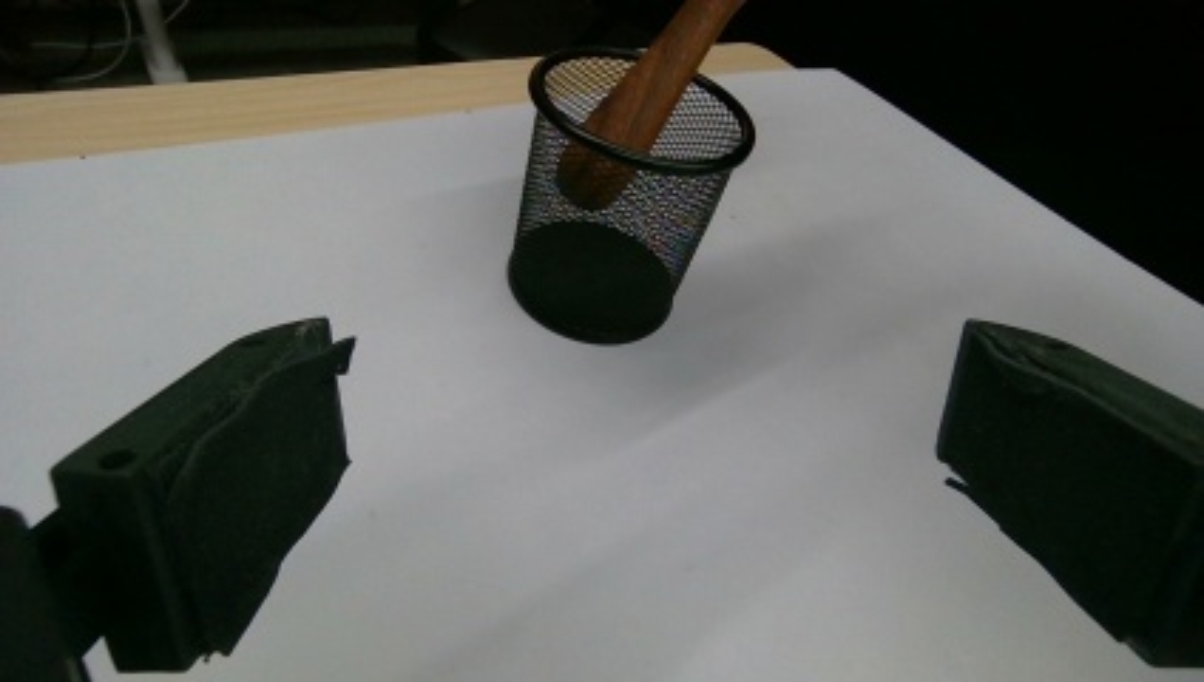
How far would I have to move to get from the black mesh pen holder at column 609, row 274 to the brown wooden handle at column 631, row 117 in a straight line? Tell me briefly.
Just about 6.2 cm.
